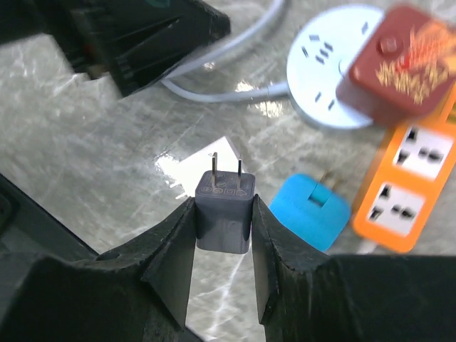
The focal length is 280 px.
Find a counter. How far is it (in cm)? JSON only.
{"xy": [107, 164], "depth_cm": 30.6}
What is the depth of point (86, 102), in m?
0.310
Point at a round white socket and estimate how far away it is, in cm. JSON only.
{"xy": [320, 64], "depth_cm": 23.4}
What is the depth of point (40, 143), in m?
0.323
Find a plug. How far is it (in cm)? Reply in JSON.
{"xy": [226, 203], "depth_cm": 13.0}
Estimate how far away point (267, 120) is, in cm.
27.2
